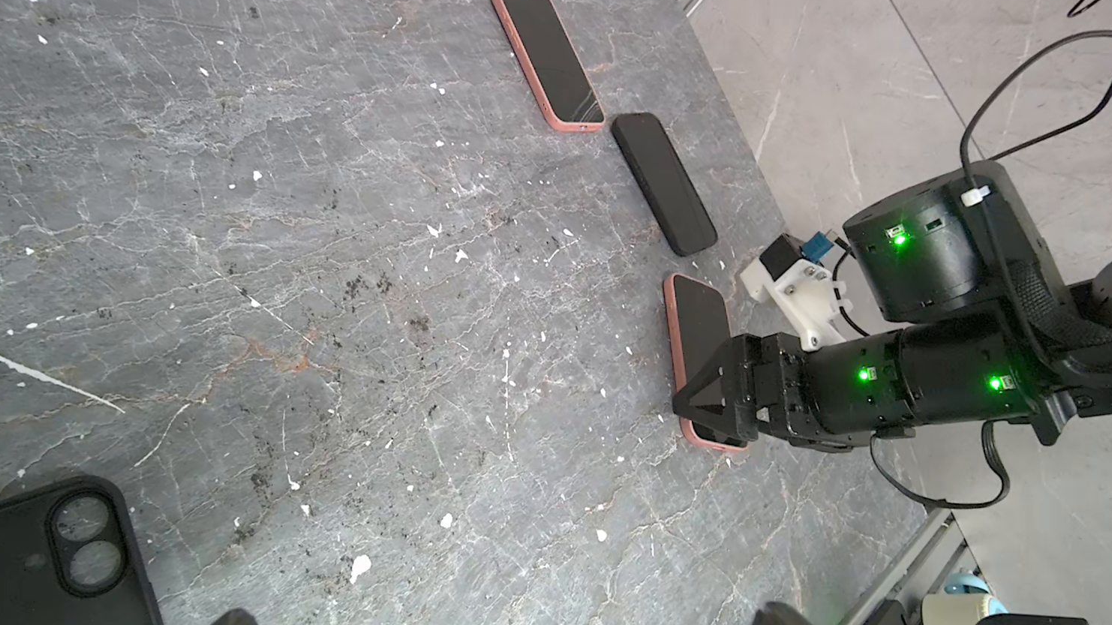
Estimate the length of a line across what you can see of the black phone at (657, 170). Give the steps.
Actual size ≈ 15.2 cm
Edges: (628, 113), (700, 252)
Size in pixels = √((700 - 628)² + (252 - 113)²) = 157 px
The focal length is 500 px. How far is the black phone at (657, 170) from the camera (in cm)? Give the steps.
Distance = focal length · actual size / size in pixels = 500 · 15.2 / 157 = 48.4 cm
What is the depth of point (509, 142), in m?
0.424
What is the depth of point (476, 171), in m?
0.394
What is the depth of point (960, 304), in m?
0.258
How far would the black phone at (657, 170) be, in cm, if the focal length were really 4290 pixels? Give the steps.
Distance = focal length · actual size / size in pixels = 4290 · 15.2 / 157 = 415.3 cm
